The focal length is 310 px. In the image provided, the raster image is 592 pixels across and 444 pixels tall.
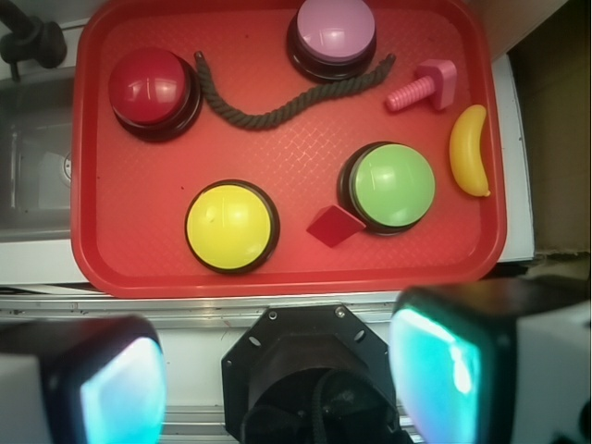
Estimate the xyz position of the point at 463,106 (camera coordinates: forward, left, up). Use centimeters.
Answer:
(30.6, -19.0, 12.5)

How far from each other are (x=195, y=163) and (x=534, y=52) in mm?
378

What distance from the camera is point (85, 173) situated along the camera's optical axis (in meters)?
0.292

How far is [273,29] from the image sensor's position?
30.7cm

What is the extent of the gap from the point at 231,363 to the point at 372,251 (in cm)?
16.7

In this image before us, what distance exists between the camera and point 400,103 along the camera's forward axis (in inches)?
11.48

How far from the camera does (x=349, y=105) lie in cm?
30.4

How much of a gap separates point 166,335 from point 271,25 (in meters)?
0.331

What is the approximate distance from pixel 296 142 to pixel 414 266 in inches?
6.68

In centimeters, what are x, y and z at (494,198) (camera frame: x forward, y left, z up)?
(28.9, -21.0, 2.8)

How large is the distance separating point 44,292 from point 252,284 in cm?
21.5

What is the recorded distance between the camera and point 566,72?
261 mm

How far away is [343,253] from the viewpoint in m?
0.298

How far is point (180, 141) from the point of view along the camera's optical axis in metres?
0.302

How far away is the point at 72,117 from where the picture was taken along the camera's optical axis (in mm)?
291

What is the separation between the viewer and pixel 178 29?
1.007 ft

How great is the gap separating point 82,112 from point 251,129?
6.68 inches

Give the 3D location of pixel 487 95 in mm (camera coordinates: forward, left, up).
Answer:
(292, -209, 132)
